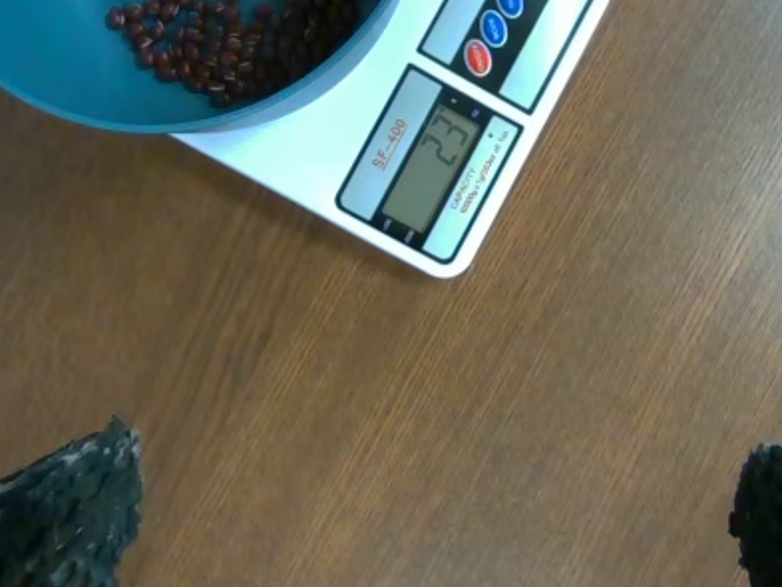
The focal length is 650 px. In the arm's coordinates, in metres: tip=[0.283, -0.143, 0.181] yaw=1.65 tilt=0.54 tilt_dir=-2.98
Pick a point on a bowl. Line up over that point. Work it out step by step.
Bowl: at (30, 56)
Spot straight below the gripper: (468, 358)
Offset right in the picture: about -0.148 m
Offset up in the picture: about 0.107 m
Picture right, in the arm's axes = (cos(yaw), sin(yaw)) = (cos(1.65), sin(1.65)) = (-0.079, 0.997)
Picture up, in the arm's axes = (-sin(yaw), cos(yaw)) = (-0.997, -0.079)
Move = offset right * picture right + offset up * picture up = -0.148 * (-0.079, 0.997) + 0.107 * (-0.997, -0.079) = (-0.095, -0.156) m
Target = tip + move = (0.283, -0.143) + (-0.095, -0.156) = (0.188, -0.299) m
Length of the move = sqrt((-0.095)^2 + (-0.156)^2) = 0.183 m
Lined up to begin with (within 0.02 m)? 0.183 >= 0.02, so no
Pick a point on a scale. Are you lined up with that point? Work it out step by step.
Scale: at (458, 124)
Spot straight below the gripper: (468, 358)
Offset right in the picture: about -0.005 m
Offset up in the picture: about 0.100 m
Picture right, in the arm's axes = (cos(yaw), sin(yaw)) = (cos(1.65), sin(1.65)) = (-0.079, 0.997)
Picture up, in the arm's axes = (-sin(yaw), cos(yaw)) = (-0.997, -0.079)
Move = offset right * picture right + offset up * picture up = -0.005 * (-0.079, 0.997) + 0.100 * (-0.997, -0.079) = (-0.099, -0.013) m
Target = tip + move = (0.283, -0.143) + (-0.099, -0.013) = (0.184, -0.156) m
Length of the move = sqrt((-0.099)^2 + (-0.013)^2) = 0.100 m
Lined up (within 0.02 m)? 0.100 >= 0.02, so no
